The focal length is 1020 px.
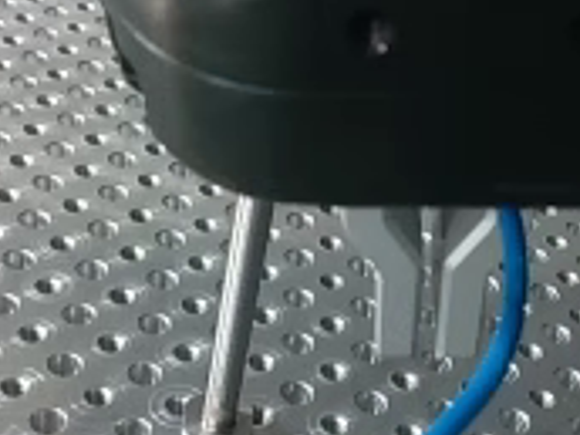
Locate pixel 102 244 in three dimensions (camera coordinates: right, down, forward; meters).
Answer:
(-0.055, 0.008, 0.306)

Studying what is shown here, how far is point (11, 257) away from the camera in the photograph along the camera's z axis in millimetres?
297

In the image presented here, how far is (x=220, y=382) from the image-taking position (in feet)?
0.770

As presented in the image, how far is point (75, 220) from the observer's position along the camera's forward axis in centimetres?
31.4

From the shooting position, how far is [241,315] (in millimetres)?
224

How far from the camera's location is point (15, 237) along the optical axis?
0.302m

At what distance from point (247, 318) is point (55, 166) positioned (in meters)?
0.133

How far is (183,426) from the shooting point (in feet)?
0.825

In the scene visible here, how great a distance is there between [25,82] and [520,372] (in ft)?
0.676

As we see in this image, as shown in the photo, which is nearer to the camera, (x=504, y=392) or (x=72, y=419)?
(x=72, y=419)

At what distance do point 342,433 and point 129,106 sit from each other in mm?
168

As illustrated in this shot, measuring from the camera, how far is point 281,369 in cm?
27.4

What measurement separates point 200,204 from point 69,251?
0.048 metres

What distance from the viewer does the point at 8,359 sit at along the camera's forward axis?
0.859 ft

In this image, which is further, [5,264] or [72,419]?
[5,264]

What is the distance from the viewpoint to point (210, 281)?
0.300 metres

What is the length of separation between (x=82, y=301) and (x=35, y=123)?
0.094 m

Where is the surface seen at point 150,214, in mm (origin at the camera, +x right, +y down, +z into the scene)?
(-43, -1, 323)

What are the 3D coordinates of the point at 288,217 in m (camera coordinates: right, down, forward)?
(-0.001, 0.000, 0.336)

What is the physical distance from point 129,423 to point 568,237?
174 mm
